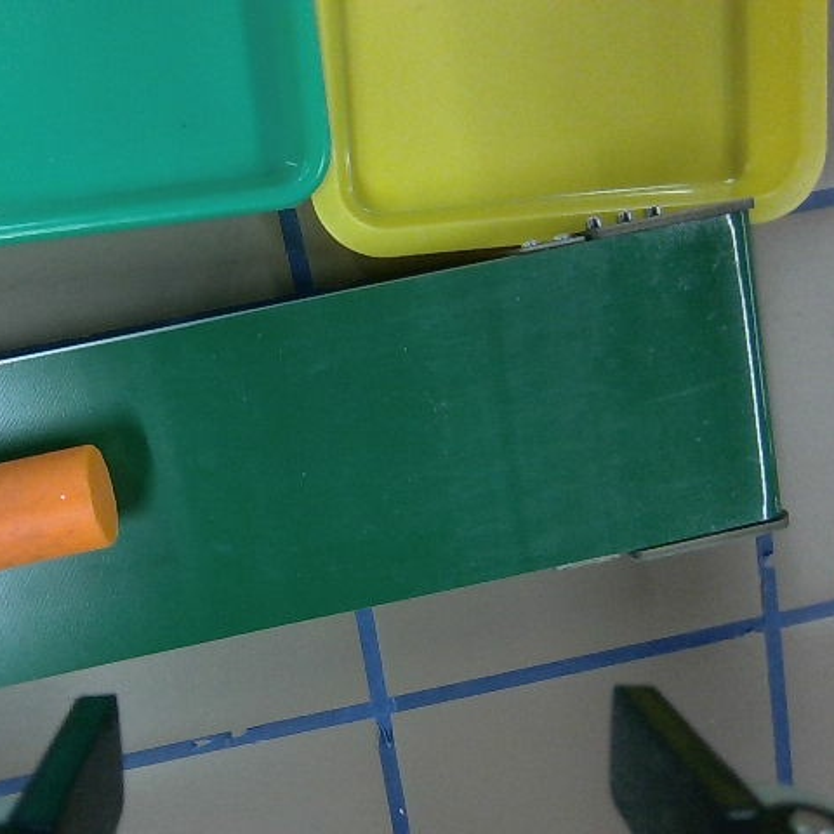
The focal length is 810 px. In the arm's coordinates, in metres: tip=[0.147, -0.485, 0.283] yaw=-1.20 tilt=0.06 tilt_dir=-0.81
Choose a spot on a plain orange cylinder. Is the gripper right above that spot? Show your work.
Plain orange cylinder: at (40, 508)
Going straight down, the gripper lands at: (301, 501)
Error right in the picture ≈ -0.110 m
Error up in the picture ≈ 0.007 m
Picture right, in the arm's axes = (cos(yaw), sin(yaw)) = (cos(-1.20), sin(-1.20)) = (0.362, -0.932)
Picture up, in the arm's axes = (-sin(yaw), cos(yaw)) = (0.932, 0.362)
Move = error right × picture right + error up × picture up = -0.110 × (0.362, -0.932) + 0.007 × (0.932, 0.362) = (-0.033, 0.105) m
Goal = tip + move = (0.147, -0.485) + (-0.033, 0.105) = (0.114, -0.380) m
Length of the move = √((-0.033)² + 0.105²) = 0.110 m
Lined up (within 0.02 m)? 0.110 ≥ 0.02, so no
